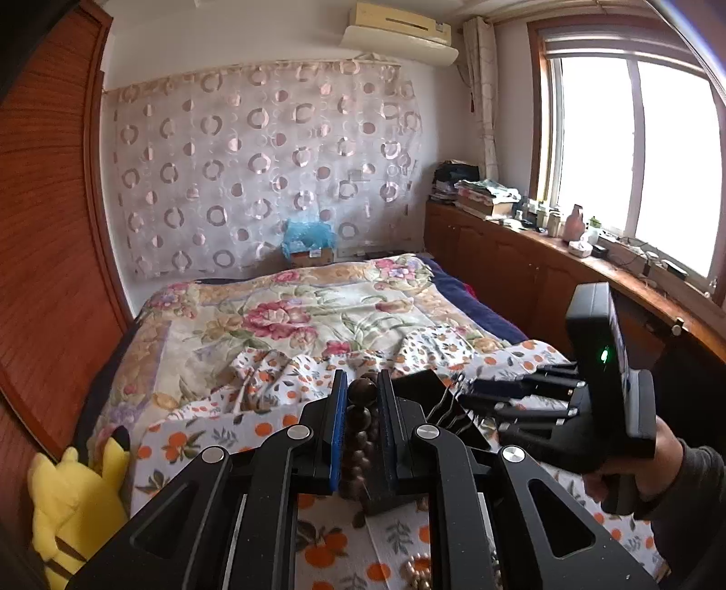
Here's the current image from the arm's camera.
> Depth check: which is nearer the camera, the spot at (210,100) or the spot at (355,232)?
the spot at (210,100)
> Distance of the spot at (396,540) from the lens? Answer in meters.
about 0.2 m
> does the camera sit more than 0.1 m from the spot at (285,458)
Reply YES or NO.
NO
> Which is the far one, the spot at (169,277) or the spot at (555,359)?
the spot at (169,277)
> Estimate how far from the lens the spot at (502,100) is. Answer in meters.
about 1.5 m
